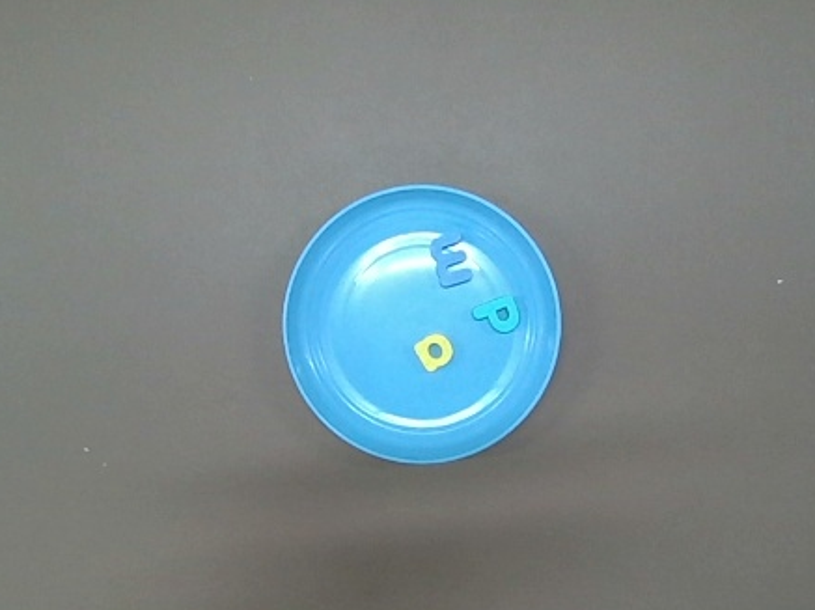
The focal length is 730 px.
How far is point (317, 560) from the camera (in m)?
0.563
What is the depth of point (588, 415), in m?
0.547
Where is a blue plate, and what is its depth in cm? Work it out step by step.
Location: (422, 314)
Opposite edges: (360, 200), (484, 449)
Apparent span = sqrt((484 - 360)**2 + (449 - 200)**2) = 278 px
Actual span ~ 19.8 cm
Depth = focal length * actual span / apparent span = 730 * 19.8 / 278 = 52.0 cm
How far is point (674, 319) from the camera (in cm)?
53.6
